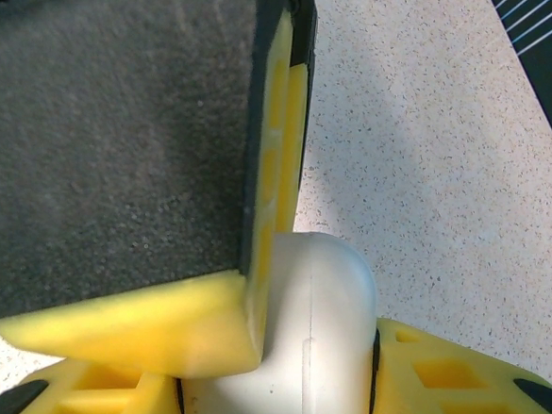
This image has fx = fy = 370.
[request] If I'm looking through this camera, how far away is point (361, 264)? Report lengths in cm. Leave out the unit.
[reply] 7.6
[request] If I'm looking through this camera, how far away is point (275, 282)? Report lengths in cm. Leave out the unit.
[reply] 7.0
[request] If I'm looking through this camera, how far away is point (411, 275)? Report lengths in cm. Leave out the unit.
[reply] 36.7
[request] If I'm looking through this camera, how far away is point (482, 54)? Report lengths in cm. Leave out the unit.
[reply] 47.3
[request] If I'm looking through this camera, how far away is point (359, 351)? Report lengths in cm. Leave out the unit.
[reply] 7.2
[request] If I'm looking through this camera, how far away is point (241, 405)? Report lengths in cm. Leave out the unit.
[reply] 7.2
